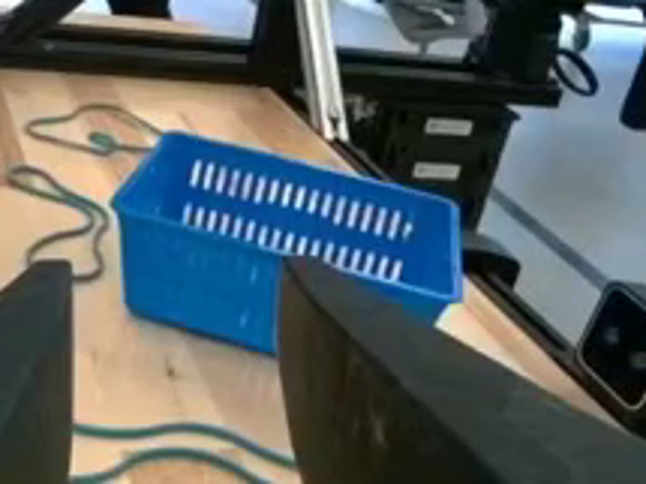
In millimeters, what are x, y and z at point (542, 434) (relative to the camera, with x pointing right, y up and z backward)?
(14, -13, -73)

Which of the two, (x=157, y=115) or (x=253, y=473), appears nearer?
(x=253, y=473)

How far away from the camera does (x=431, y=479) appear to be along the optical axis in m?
0.076

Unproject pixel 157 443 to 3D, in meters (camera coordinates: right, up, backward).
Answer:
(-0.064, -0.078, -0.382)

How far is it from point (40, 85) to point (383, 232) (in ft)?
1.048

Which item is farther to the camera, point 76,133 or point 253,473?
point 76,133

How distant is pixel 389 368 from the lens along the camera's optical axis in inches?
3.22

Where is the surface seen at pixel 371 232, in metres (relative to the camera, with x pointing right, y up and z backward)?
(0.022, 0.005, -0.526)

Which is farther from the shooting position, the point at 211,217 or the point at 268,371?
the point at 211,217

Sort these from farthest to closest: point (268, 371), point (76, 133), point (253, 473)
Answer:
point (76, 133), point (268, 371), point (253, 473)

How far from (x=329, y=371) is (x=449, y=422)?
2.1 centimetres

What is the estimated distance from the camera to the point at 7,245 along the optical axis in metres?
0.485

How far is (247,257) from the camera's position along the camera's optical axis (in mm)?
427

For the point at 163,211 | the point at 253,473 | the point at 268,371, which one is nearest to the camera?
the point at 253,473

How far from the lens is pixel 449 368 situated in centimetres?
8.2

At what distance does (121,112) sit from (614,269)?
2.272 m

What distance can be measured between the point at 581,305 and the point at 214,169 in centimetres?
218.1

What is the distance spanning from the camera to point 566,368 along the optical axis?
512 millimetres

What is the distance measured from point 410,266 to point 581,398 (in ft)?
0.321

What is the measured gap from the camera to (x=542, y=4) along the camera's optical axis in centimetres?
89.5

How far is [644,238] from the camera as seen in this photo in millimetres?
3036

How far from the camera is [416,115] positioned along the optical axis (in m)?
0.894

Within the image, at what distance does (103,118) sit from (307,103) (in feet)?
0.562
